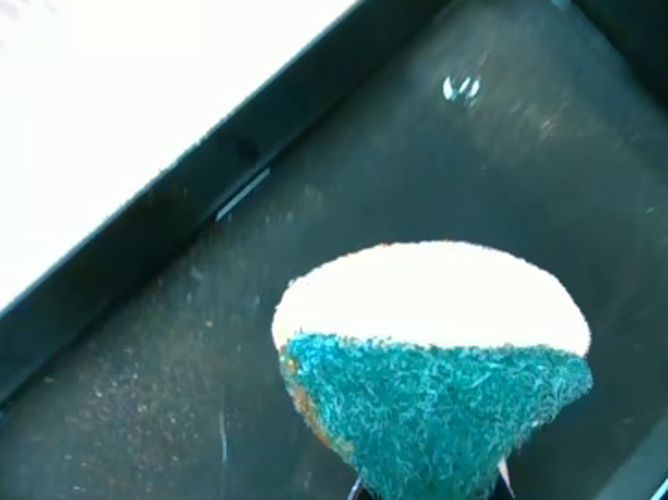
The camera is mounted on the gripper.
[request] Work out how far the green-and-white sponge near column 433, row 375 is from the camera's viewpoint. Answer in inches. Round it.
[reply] about 3in
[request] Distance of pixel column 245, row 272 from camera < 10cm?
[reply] no
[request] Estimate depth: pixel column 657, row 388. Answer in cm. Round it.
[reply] about 19cm
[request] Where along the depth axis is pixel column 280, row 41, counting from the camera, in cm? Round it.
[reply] about 20cm
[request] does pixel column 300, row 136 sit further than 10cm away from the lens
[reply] yes
